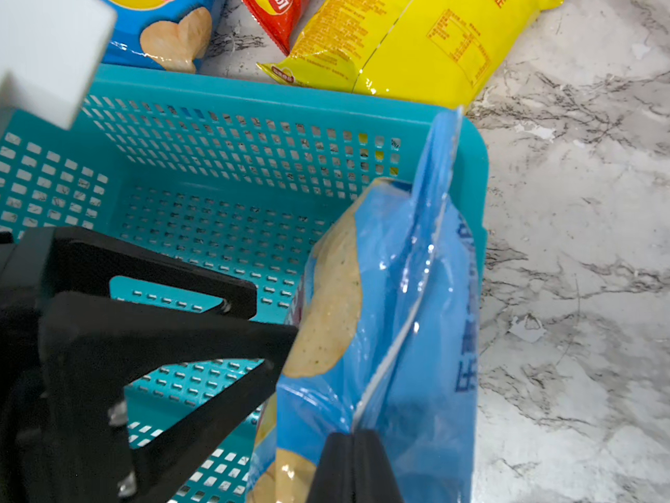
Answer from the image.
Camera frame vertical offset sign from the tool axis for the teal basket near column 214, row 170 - Up.
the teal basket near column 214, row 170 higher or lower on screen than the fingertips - Higher.
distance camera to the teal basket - 30.4 cm.
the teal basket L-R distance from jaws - 11.5 cm to the left.
